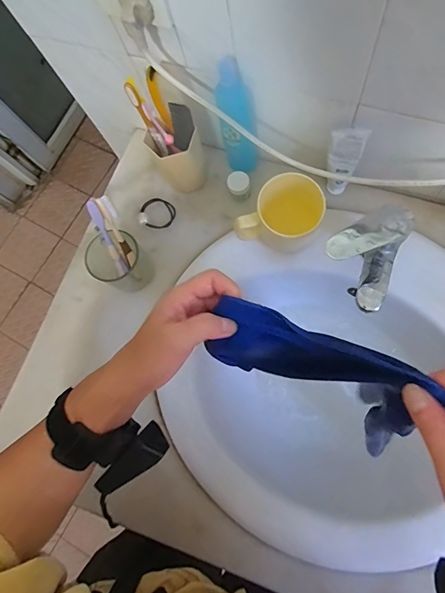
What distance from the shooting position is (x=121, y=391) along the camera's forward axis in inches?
13.26

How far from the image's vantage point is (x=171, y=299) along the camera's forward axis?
33.3 cm

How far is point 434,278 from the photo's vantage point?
0.595 metres

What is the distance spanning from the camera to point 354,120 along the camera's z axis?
45.5 cm

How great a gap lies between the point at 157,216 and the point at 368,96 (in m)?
0.353

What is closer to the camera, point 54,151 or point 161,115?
point 161,115

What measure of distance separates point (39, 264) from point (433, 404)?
59.67 inches

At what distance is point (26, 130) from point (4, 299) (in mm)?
627

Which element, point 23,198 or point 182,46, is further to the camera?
point 23,198

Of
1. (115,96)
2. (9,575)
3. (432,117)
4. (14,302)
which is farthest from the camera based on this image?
(14,302)

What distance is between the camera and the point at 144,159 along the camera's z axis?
0.640 meters

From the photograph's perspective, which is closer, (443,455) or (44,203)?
(443,455)

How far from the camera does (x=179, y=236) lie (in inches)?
24.24

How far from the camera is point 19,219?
5.130 feet

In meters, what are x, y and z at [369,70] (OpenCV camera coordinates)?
(0.157, -0.242, 0.380)

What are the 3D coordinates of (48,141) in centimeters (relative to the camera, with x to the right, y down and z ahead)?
(-67.8, -61.6, 152.8)

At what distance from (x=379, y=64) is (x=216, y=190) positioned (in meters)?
0.308

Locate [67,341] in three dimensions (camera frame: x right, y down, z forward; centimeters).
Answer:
(-23.2, 6.3, 62.5)

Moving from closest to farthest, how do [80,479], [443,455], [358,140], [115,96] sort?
[443,455], [80,479], [358,140], [115,96]

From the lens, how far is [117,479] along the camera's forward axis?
386 millimetres

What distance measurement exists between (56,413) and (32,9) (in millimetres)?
492

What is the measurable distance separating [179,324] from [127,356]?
0.053 m
